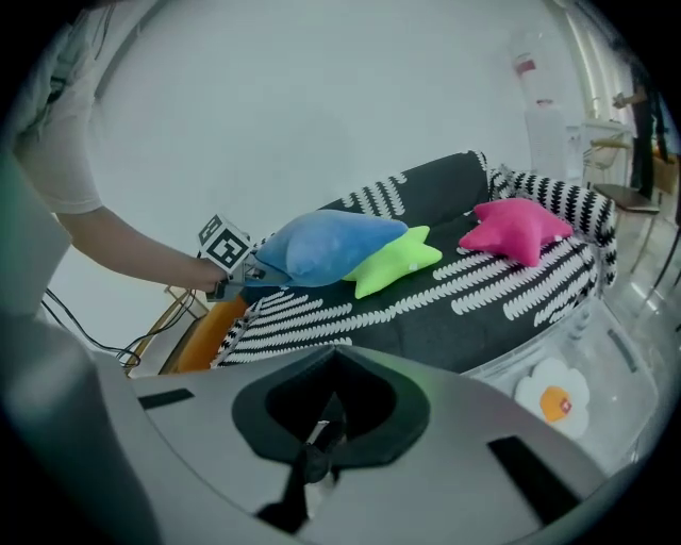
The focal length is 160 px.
[request] Camera-to-green star pillow at pixel [395, 261] range?
Options: 91.3 cm | 23.6 cm | 46.4 cm
[reply] 46.4 cm
[request] For this photo, is the black-and-white patterned sofa at pixel [427, 308] or the spot at [381, 144] closer to the camera?
Options: the spot at [381, 144] | the black-and-white patterned sofa at pixel [427, 308]
[reply] the black-and-white patterned sofa at pixel [427, 308]
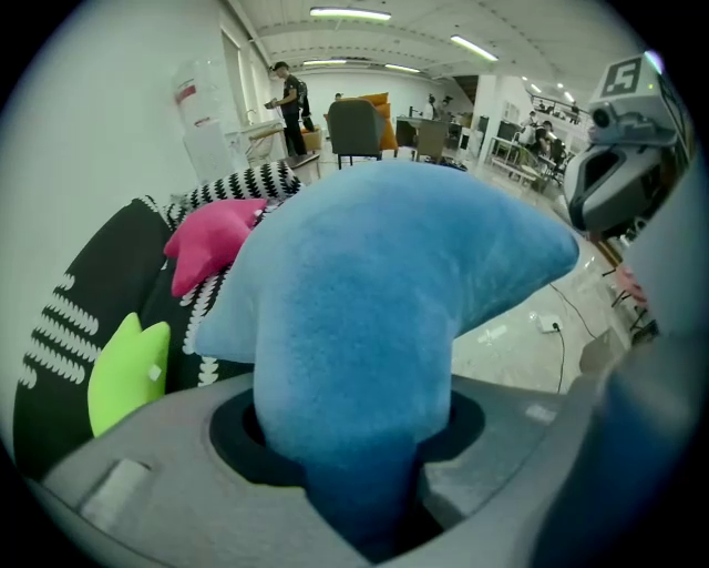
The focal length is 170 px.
[request] Camera-to-spot at [346, 123] range?
Options: 100.7 cm | 24.9 cm | 50.1 cm | 202.6 cm
[reply] 100.7 cm
[request] For this photo, is the spot at [404, 210] or the grey office chair at pixel [356, 129] closer to the camera?
Options: the spot at [404, 210] | the grey office chair at pixel [356, 129]
[reply] the spot at [404, 210]
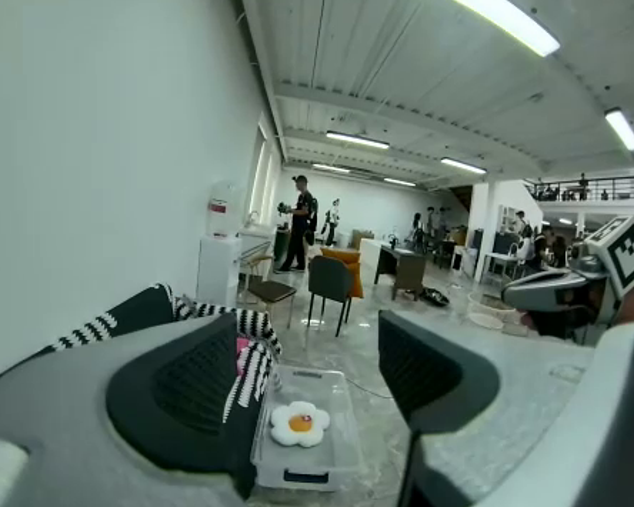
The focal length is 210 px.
[request] Camera-to-spot at [267, 242] range?
Options: 124.1 cm | 198.8 cm | 77.4 cm | 318.6 cm
[reply] 318.6 cm
[request] For this photo, is the spot at [227, 279] or the spot at [292, 149] closer to the camera?
Options: the spot at [292, 149] | the spot at [227, 279]
[reply] the spot at [227, 279]
